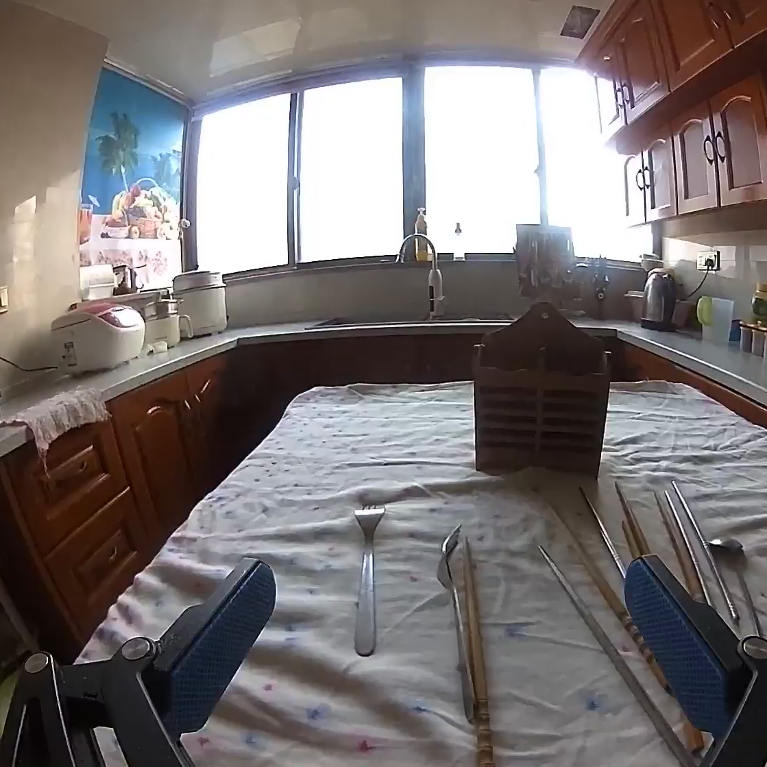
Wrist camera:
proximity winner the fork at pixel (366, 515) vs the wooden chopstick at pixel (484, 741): wooden chopstick
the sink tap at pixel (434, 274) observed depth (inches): 69.2
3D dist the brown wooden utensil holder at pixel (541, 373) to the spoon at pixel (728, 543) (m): 0.251
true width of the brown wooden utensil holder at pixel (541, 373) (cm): 14.2
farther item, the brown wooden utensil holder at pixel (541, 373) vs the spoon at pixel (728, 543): brown wooden utensil holder
